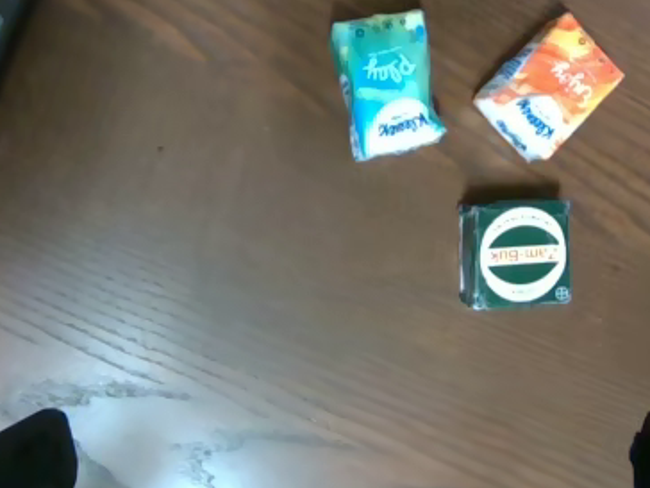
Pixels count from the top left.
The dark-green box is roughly 65 mm across.
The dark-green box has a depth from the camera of 340 mm.
